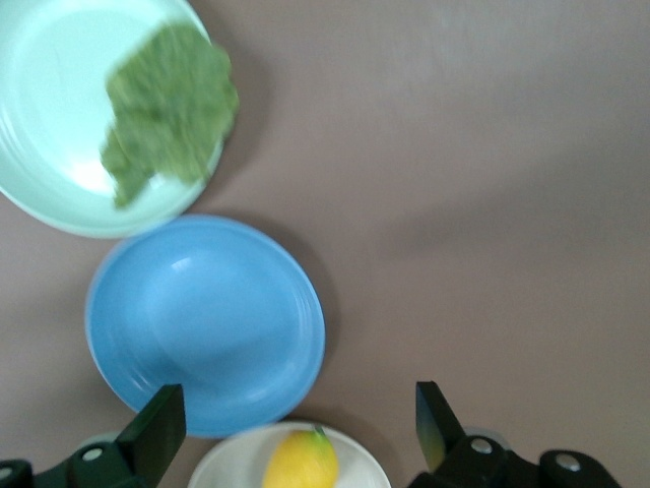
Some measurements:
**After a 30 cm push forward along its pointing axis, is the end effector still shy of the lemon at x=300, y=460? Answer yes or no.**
no

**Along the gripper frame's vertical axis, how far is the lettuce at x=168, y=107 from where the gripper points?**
up 14.8 cm

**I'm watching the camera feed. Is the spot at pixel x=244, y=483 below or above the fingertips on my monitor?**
below

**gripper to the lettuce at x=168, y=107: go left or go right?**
left

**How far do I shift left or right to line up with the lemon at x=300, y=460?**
left 1.1 cm

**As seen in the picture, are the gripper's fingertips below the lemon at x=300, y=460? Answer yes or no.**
no

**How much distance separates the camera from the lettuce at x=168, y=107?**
29.6 cm

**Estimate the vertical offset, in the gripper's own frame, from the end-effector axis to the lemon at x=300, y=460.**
down 14.4 cm

